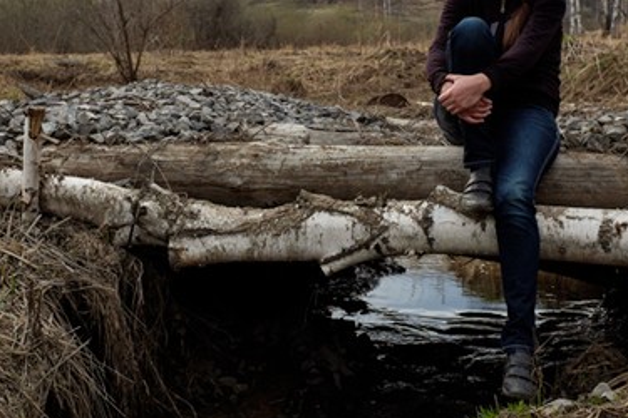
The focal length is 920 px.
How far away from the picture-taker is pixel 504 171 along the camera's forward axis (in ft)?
14.6

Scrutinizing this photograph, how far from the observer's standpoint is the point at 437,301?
768 centimetres

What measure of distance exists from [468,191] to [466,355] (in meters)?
2.09

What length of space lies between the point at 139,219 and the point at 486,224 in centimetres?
183

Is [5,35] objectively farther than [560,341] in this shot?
Yes

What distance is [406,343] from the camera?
21.6ft

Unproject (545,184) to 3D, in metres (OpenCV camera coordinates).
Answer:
(1.20, -0.13, 4.89)

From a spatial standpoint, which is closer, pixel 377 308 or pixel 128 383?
pixel 128 383

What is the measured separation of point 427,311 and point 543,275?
1.48m

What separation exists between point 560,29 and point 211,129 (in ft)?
9.02

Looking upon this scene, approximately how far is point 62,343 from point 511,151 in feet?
7.58

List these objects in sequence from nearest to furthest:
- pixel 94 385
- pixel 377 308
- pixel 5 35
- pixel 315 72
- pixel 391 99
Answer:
pixel 94 385 → pixel 377 308 → pixel 391 99 → pixel 315 72 → pixel 5 35

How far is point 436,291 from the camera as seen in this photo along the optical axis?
315 inches

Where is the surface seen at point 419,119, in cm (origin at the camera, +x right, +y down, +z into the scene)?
(105, -90, 918)

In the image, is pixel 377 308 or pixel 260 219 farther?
pixel 377 308

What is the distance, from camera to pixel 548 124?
4582mm

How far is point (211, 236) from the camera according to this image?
4818mm

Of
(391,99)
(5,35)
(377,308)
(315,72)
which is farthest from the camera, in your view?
(5,35)

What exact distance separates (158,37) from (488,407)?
13182 millimetres

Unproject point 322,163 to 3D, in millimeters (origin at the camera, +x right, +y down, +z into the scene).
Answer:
(45, -261, 5156)

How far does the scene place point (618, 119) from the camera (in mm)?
5921

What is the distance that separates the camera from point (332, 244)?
4.68 m

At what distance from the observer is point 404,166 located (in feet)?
16.6
